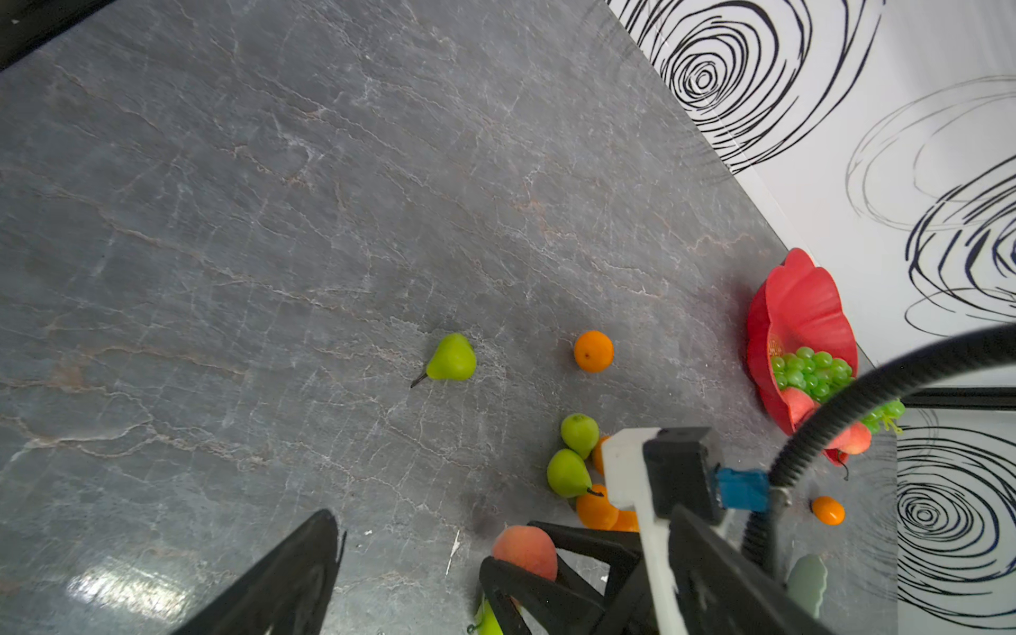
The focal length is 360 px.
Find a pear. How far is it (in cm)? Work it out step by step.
Pixel: (569, 479)
Edge pixels: (551, 489), (587, 469)
Size in the image = sqrt((587 - 551)^2 + (489 - 469)^2) = 41 px
Real size: about 3.0 cm
Depth = focal length * real size / size in the image = 360 * 3.0 / 41 = 26.3 cm
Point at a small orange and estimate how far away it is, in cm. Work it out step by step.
Pixel: (594, 347)
Edge pixels: (573, 351), (613, 351)
Size in the image = 613 - 573 = 40 px
Real size: about 3.3 cm
Depth = focal length * real size / size in the image = 360 * 3.3 / 40 = 29.7 cm
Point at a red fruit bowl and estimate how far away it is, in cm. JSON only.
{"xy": [795, 314], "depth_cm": 51.8}
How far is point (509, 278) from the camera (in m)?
0.297
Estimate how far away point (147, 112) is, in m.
0.196
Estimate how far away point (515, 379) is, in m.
0.286
